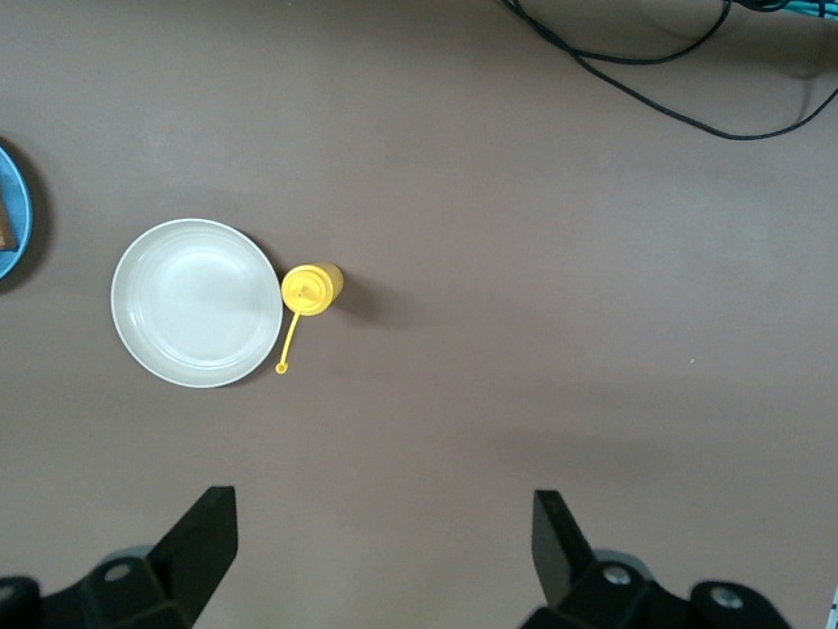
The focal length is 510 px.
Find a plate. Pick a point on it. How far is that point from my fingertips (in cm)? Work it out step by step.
Where the fingertips would meet: pixel (388, 501), depth ≈ 16.4 cm
Plate: pixel (197, 298), depth ≈ 60.4 cm
Ahead = object depth − fingertip depth = 60.4 − 16.4 = 44.0 cm
Right of the fingertips ≈ -25.8 cm
Down from the fingertips ≈ -8.2 cm
Total distance = √(ahead² + right² + down²) = √(44.0² + (-25.8)² + (-8.2)²) = 51.7 cm
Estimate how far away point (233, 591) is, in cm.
66.2
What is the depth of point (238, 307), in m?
0.61
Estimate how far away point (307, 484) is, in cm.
64.4
